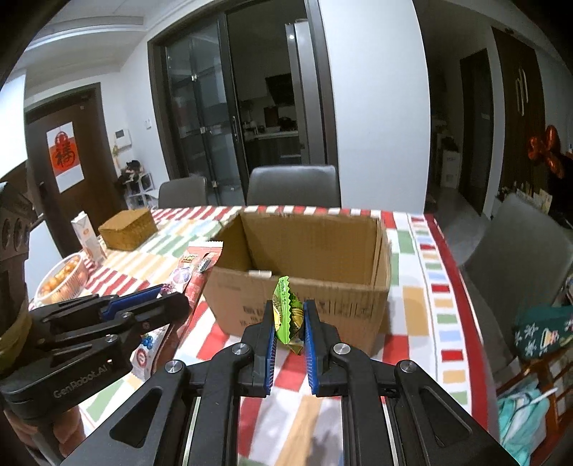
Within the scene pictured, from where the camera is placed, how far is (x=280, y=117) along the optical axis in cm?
328.1

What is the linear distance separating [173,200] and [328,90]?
1.080 metres

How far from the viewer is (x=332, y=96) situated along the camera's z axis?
1.086 metres

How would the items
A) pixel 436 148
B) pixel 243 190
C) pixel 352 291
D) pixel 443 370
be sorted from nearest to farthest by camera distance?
pixel 352 291
pixel 443 370
pixel 243 190
pixel 436 148

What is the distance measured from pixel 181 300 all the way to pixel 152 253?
588mm

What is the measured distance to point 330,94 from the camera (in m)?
1.084

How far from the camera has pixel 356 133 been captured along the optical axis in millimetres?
1179

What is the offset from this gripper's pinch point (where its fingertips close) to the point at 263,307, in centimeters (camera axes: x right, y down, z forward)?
(-3.3, 3.5, 12.2)

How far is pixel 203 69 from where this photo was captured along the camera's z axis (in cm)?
126.0

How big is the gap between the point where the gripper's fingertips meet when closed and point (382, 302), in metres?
0.111

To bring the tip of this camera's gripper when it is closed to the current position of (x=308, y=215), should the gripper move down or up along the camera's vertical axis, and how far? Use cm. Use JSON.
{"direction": "up", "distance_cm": 8.3}

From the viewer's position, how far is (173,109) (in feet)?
5.076

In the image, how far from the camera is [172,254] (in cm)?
57.5

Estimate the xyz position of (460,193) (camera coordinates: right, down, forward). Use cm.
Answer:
(261.7, -81.4, 256.8)

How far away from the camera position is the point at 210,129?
158.0cm

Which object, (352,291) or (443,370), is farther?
(443,370)

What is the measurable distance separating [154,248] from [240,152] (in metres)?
1.221

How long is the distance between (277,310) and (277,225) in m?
0.261

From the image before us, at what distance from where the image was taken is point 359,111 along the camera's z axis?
42.94 inches

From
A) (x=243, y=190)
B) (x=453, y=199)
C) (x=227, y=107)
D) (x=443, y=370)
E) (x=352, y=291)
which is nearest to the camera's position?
(x=352, y=291)

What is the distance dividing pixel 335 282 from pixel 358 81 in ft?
4.044

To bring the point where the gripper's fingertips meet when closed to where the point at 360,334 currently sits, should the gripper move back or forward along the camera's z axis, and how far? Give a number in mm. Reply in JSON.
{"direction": "forward", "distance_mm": 100}

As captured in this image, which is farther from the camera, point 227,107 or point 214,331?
point 227,107

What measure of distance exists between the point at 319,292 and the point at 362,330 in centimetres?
7.4

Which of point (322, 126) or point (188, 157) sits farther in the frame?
point (188, 157)

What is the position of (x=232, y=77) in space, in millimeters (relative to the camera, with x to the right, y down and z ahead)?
(-433, -1273, 1257)

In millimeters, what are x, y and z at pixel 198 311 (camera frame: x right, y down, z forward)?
(-174, 123, 386)
